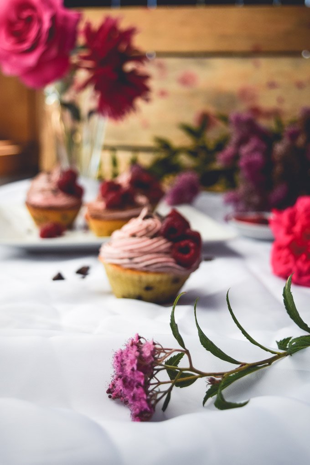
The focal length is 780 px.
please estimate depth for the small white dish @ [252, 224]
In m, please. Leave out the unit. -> 0.729
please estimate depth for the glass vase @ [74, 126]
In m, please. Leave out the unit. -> 0.880
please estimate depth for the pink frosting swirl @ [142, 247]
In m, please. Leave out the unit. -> 0.546
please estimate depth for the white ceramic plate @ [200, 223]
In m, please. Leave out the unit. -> 0.740
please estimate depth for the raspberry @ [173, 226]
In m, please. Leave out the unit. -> 0.543
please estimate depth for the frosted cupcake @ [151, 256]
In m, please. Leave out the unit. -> 0.543
